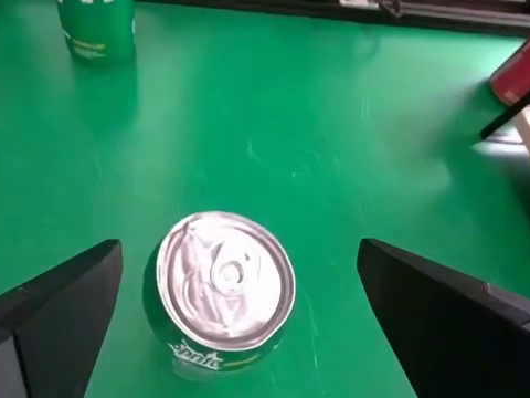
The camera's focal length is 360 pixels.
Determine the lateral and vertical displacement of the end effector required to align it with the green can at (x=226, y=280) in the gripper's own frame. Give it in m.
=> left 0.006 m, down 0.021 m
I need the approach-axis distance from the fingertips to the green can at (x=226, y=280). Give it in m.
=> approx. 0.019 m
